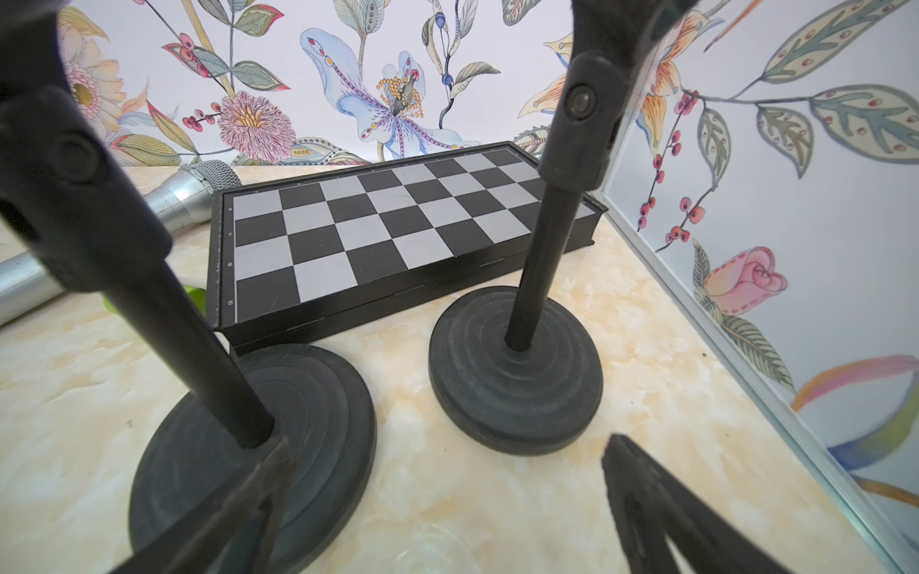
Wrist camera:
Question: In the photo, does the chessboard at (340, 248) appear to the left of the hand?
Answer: yes

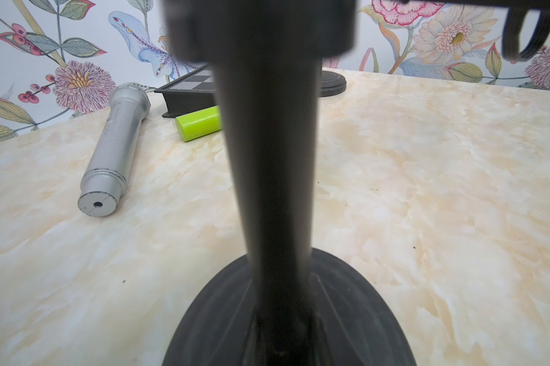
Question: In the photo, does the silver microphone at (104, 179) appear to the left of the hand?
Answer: yes

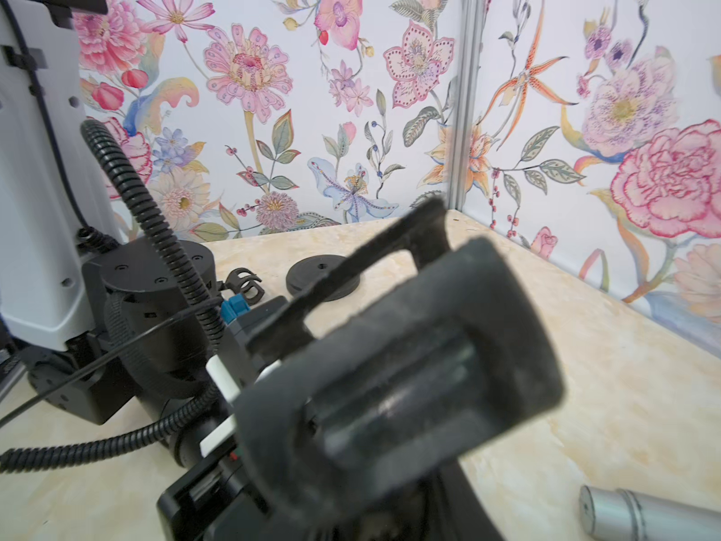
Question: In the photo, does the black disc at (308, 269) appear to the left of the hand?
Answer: yes

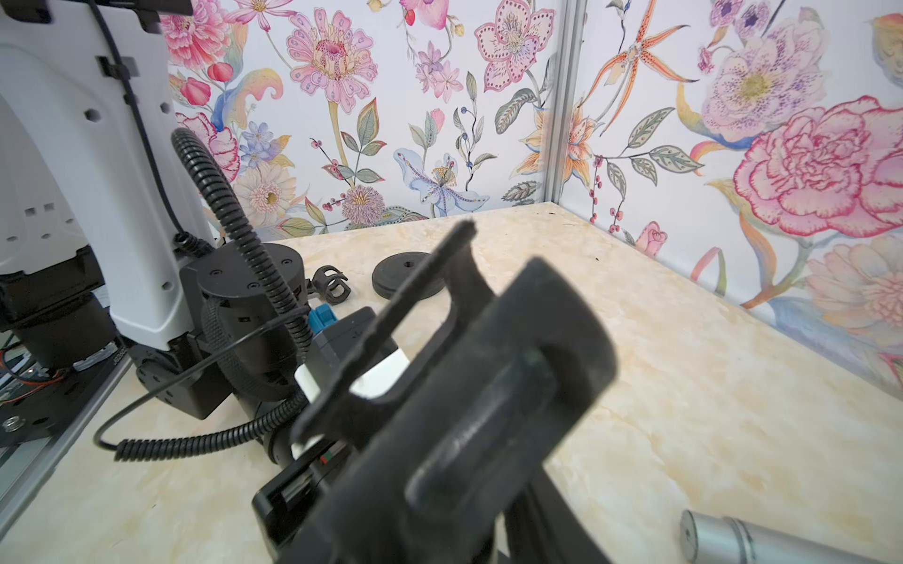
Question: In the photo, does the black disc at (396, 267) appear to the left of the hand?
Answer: yes

